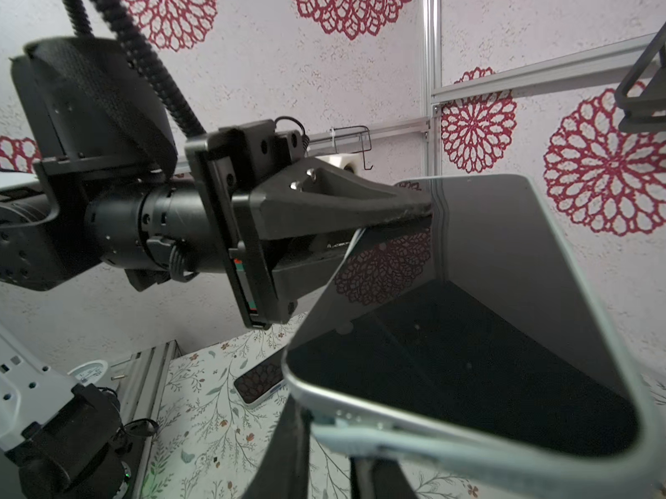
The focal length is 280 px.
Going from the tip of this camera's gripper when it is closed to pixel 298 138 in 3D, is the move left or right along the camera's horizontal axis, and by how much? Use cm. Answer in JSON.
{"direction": "left", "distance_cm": 1.9}

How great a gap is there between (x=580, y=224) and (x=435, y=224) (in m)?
0.54

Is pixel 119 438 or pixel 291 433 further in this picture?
pixel 119 438

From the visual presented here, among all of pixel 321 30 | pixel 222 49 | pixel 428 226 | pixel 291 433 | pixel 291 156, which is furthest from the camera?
pixel 321 30

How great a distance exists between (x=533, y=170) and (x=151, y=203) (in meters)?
0.64

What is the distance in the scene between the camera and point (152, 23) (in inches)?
19.11

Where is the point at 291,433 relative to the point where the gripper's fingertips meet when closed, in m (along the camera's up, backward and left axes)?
(0.004, 0.023, 0.011)

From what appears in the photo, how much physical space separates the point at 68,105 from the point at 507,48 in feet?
2.20

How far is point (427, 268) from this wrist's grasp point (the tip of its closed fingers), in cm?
5.3

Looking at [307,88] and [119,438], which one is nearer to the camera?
[119,438]

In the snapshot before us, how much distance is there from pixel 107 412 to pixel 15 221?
278 mm

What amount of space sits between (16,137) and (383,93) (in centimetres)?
72.2

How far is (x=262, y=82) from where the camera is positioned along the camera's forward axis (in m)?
0.58

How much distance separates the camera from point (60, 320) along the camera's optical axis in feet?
1.88

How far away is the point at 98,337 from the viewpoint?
1.996ft

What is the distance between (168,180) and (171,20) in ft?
1.71

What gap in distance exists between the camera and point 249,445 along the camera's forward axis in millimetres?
411

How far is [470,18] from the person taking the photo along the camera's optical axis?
22.79 inches

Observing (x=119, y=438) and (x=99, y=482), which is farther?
(x=119, y=438)

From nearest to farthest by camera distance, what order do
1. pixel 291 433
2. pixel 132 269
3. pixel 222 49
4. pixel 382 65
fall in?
1. pixel 291 433
2. pixel 132 269
3. pixel 222 49
4. pixel 382 65

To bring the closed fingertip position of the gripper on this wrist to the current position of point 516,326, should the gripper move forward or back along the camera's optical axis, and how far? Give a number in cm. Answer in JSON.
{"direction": "back", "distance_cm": 3.1}

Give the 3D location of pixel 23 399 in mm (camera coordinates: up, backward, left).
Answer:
(-140, -280, 310)

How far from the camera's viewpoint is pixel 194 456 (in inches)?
16.12

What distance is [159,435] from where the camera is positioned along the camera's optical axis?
1.469ft

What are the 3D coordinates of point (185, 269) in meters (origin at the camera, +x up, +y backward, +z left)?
(-0.011, -0.162, 0.086)

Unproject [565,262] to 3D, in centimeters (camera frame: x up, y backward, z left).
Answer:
(-0.3, -8.1, -6.7)

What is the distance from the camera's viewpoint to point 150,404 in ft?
1.65
